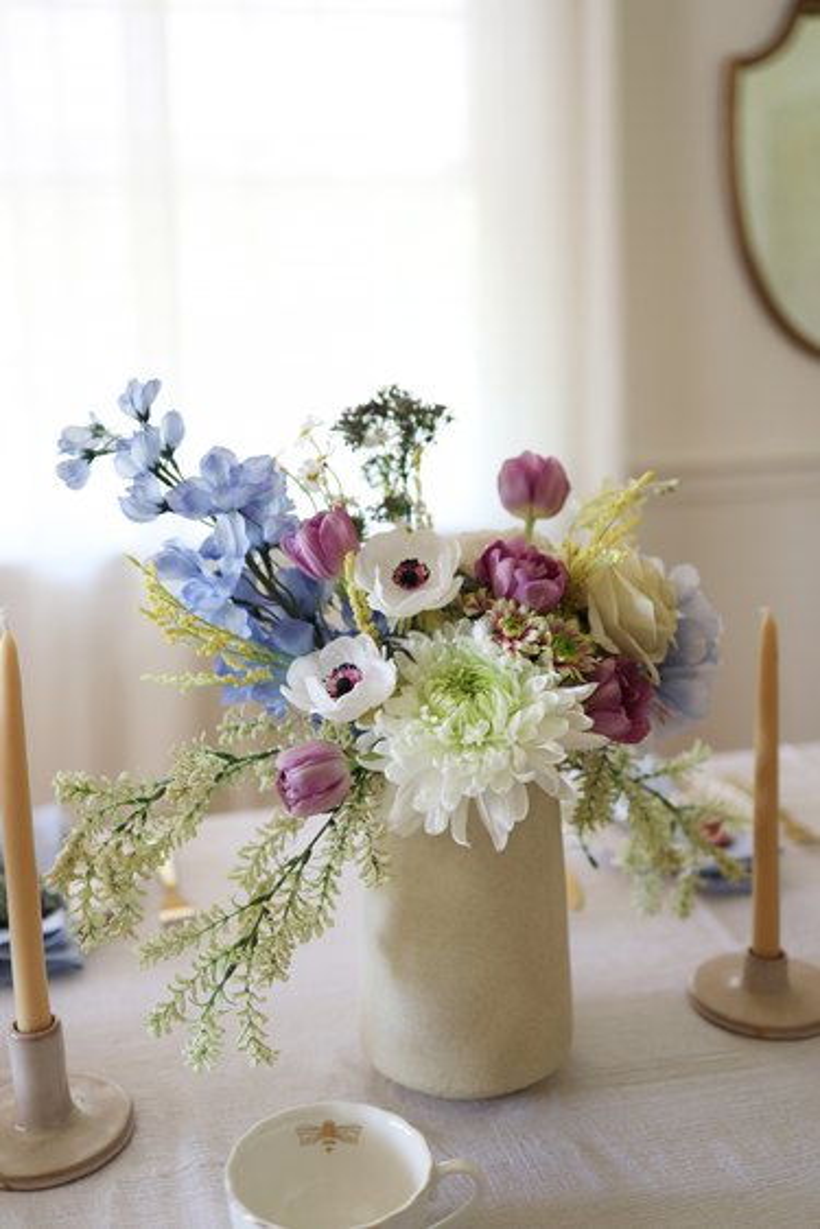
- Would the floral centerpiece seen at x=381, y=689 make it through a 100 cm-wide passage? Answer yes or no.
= yes
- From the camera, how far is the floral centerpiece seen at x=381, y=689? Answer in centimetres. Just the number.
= 127
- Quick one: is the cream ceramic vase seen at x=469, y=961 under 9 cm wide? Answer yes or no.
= no
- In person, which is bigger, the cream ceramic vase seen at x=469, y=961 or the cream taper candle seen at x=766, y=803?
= cream taper candle
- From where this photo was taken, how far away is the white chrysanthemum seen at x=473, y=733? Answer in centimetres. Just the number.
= 124
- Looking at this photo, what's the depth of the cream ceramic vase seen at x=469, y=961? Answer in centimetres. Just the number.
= 137
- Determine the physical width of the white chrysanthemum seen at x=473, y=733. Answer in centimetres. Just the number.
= 13
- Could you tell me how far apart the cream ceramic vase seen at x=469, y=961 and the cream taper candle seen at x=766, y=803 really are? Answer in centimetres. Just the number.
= 26
